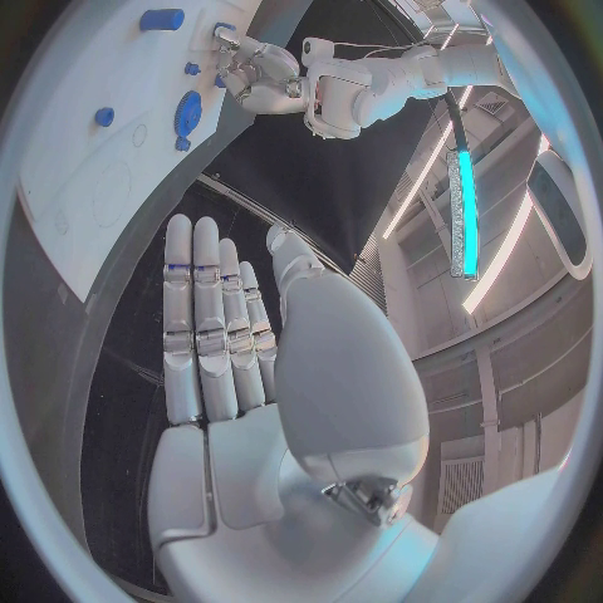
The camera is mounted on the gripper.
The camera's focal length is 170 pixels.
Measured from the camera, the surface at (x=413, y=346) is 184 centimeters away.
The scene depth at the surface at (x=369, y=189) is 111 centimeters.
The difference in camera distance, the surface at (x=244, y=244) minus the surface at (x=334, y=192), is -26 centimeters.
